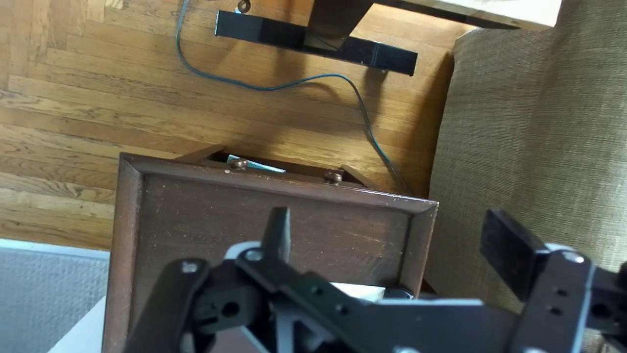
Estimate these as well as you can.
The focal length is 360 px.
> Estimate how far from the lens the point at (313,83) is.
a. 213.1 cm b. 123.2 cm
b.
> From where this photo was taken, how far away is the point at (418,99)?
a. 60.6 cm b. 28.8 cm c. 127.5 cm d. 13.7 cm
c.
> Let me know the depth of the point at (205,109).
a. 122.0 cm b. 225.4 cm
a.
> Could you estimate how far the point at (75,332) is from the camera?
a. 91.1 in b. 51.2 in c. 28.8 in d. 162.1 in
c.
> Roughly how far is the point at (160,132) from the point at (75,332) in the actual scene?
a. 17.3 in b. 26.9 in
b.
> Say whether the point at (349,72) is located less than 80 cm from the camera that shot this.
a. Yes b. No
b.
